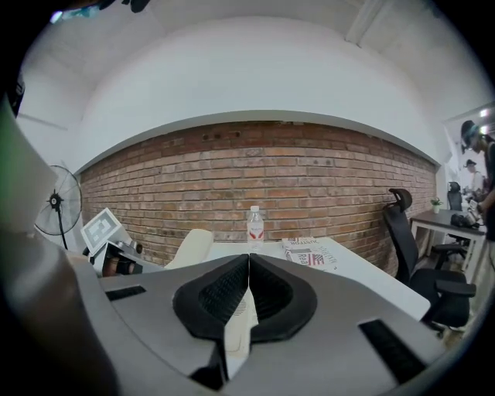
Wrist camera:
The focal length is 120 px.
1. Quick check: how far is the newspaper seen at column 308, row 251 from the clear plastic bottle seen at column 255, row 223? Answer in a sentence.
The distance separating the newspaper seen at column 308, row 251 and the clear plastic bottle seen at column 255, row 223 is roughly 25.4 centimeters.
